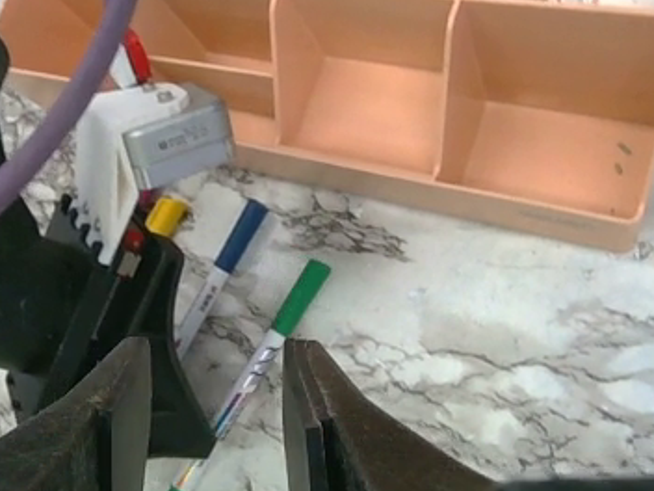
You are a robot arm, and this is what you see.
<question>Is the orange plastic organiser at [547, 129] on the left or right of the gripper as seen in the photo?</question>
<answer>Right.</answer>
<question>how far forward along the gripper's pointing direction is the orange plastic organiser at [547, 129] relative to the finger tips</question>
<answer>18.4 centimetres.</answer>
